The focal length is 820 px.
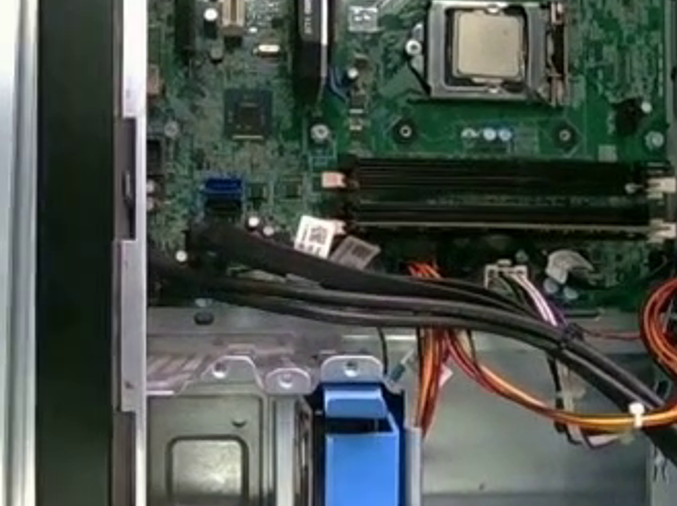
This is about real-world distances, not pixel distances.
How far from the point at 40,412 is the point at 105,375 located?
0.018 metres

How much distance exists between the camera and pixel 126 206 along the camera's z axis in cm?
21.2

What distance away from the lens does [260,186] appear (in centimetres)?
36.4

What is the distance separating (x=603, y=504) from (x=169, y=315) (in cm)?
22.6

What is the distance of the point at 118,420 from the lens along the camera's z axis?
0.671 ft

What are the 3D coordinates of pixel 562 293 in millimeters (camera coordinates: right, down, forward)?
(101, 18, 370)

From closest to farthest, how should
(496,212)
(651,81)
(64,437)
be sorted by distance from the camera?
1. (64,437)
2. (496,212)
3. (651,81)

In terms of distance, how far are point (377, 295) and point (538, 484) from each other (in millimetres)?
155

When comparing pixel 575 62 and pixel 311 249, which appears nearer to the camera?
pixel 311 249

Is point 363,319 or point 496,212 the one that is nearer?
point 363,319

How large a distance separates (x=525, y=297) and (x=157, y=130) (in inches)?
6.87

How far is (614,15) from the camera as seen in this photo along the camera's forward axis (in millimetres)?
388

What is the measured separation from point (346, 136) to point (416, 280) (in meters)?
0.094

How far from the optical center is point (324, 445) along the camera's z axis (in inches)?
8.87

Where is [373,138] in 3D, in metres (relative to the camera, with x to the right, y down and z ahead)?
(0.016, -0.051, 0.371)

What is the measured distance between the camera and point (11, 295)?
1.204 feet

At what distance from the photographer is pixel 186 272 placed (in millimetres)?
318

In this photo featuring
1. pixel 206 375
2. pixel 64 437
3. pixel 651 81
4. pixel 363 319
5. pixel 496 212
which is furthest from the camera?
pixel 651 81

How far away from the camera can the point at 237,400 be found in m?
0.371

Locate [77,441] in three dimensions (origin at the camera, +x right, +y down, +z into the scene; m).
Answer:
(-0.065, 0.047, 0.199)

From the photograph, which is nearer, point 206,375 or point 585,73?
point 206,375

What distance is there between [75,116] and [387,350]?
0.163 m

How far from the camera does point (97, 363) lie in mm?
201
